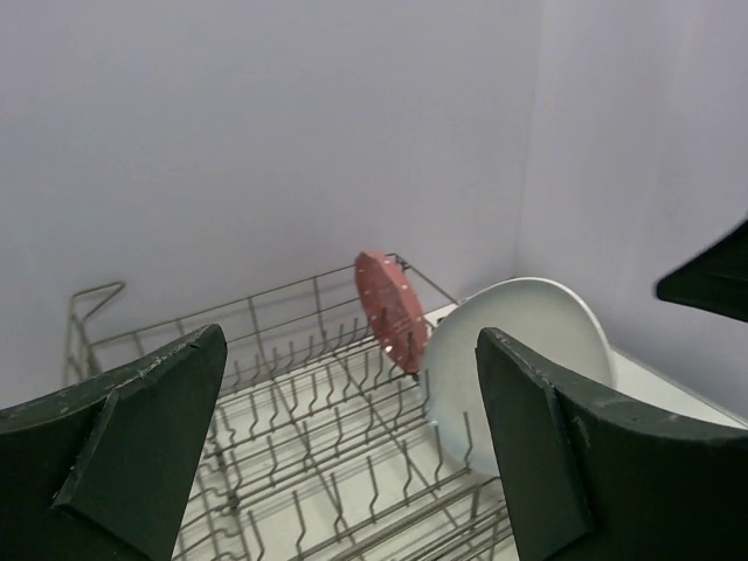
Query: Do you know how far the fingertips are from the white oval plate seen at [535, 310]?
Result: Around 361 millimeters.
